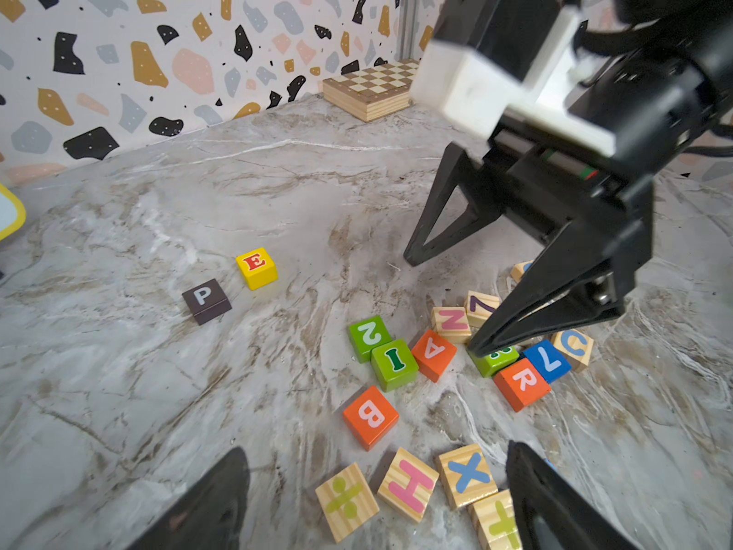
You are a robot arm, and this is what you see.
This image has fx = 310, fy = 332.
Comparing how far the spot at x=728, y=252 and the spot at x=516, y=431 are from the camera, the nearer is the spot at x=516, y=431.
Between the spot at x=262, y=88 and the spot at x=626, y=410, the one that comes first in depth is the spot at x=626, y=410.
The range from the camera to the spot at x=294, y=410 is 23.3 cm.
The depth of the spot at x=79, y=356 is 25.5 cm.
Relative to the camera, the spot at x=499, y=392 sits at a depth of 24.5 cm.
